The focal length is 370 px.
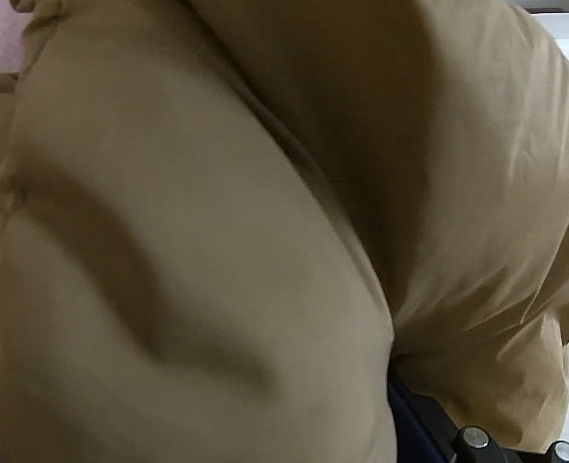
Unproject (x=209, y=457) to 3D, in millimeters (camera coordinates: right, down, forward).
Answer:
(-10, 35, 49)

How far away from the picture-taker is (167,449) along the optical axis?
0.05 meters

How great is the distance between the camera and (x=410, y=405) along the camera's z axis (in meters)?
0.09

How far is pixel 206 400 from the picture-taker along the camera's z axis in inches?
2.01

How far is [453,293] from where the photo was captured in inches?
3.40

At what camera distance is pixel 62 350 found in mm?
44

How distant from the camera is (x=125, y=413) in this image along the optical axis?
0.150 ft

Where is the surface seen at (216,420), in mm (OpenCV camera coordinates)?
(-9, 28, 51)

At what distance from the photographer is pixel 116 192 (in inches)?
1.83

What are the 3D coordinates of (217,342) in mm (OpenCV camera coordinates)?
(-9, 16, 51)

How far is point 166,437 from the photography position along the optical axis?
0.155ft

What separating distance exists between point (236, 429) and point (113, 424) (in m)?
0.02

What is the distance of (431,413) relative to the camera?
0.284 feet
